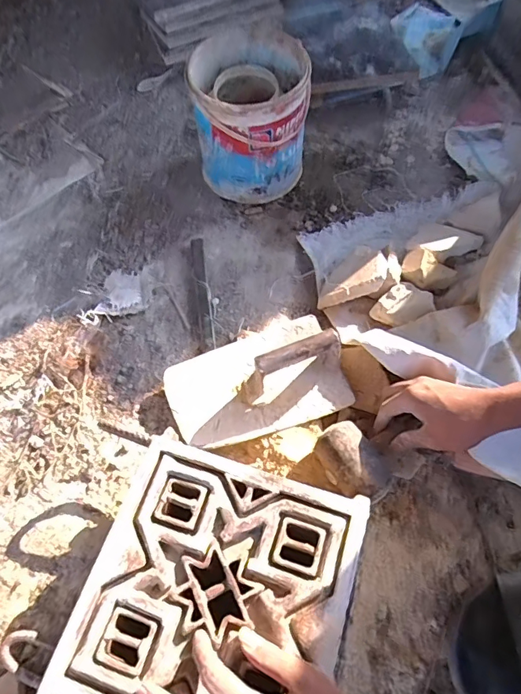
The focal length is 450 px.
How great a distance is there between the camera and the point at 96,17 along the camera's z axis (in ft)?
3.41

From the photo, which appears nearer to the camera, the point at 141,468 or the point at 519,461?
the point at 141,468

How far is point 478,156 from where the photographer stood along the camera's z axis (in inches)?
31.63

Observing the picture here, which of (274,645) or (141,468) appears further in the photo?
(141,468)

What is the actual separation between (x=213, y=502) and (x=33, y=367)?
375 mm

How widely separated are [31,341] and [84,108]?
0.52 m

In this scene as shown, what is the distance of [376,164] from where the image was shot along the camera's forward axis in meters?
0.82

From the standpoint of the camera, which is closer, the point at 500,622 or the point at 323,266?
the point at 500,622

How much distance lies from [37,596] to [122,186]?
0.65m

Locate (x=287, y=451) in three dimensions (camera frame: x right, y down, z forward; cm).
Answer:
(3.4, 13.0, 56.4)

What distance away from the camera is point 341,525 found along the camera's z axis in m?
0.43

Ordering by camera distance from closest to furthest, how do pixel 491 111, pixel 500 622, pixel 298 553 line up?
1. pixel 298 553
2. pixel 500 622
3. pixel 491 111

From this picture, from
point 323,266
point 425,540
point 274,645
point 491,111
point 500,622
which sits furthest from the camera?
point 491,111

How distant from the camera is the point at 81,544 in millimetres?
548

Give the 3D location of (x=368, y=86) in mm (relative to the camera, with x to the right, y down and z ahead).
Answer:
(199, -480, 837)

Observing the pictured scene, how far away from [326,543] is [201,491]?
0.419 feet

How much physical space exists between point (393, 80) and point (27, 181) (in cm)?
70.7

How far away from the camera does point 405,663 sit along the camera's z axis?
0.49 m

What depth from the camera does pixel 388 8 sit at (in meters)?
0.93

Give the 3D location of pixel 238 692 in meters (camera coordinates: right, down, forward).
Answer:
(-0.017, 0.259, 0.340)

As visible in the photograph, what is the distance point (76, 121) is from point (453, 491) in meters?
0.93

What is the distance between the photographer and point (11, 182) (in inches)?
32.86

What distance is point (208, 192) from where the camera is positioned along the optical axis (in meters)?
0.79
